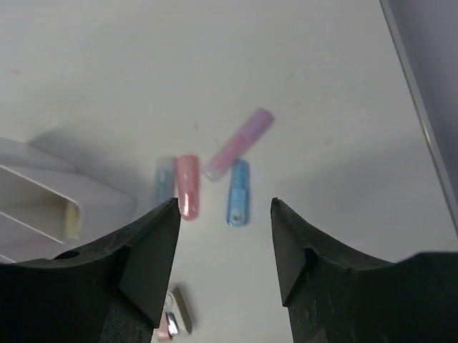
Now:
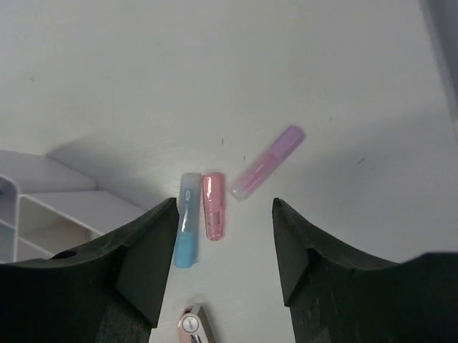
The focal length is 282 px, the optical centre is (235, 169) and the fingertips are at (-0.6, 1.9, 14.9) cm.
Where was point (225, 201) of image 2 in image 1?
[199, 182]
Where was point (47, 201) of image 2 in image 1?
[24, 174]
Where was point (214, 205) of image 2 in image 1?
[188, 186]
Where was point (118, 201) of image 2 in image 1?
[96, 183]
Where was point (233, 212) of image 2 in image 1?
[207, 193]
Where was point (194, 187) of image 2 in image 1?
[169, 169]
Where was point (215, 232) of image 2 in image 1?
[189, 212]
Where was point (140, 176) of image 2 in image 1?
[117, 160]
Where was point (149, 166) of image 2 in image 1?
[126, 151]
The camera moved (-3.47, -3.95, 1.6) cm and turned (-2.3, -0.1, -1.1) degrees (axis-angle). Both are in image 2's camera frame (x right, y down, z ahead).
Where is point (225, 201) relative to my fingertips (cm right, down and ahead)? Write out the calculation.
Match in image 1: (199, 182)
Lens distortion: small
Without the rotation = (199, 182) rotated by (2.3, 0.1, 1.1) degrees = (199, 170)
Parallax in y = 170 − 201 = -31 px
Pixels from centre = 170 − 169 = 1 px
Depth = (focal length × move down − pixels from centre × move ahead) / parallax = (282 × (-3.95) − 1 × 1.6) / (-31) = (-1113.9 − 1.6) / (-31) = -1115.5 / (-31) = 36.0 cm
Right of the camera = (x − centre x) × depth / focal length = (225 − 235) × 36.0 / 282 = -1.3 cm
Down from the camera = (y − centre y) × depth / focal length = (201 − 169) × 36.0 / 282 = 4.1 cm
Offset = (right, down, depth) − fingertips = (-1.3, 4.1, 36.0) − (-0.6, 1.9, 14.9) = (-0.7, 2.2, 21.1) cm
Would closing now pinch that exact spot? no
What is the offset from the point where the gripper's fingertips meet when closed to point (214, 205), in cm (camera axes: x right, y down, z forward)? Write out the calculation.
Match in image 1: (188, 186)
Lens distortion: small
Without the rotation = (188, 186) rotated by (2.3, 0.1, 1.1) degrees = (188, 174)
Parallax in y = 174 − 205 = -31 px
Pixels from centre = 174 − 169 = 5 px
Depth = (focal length × move down − pixels from centre × move ahead) / parallax = (282 × (-3.95) − 5 × 1.6) / (-31) = (-1113.9 − 8) / (-31) = -1121.9 / (-31) = 36.2 cm
Right of the camera = (x − centre x) × depth / focal length = (214 − 235) × 36.2 / 282 = -2.7 cm
Down from the camera = (y − centre y) × depth / focal length = (205 − 169) × 36.2 / 282 = 4.6 cm
Offset = (right, down, depth) − fingertips = (-2.7, 4.6, 36.2) − (-0.6, 1.9, 14.9) = (-2.1, 2.7, 21.3) cm
Would closing now pinch that exact spot? no
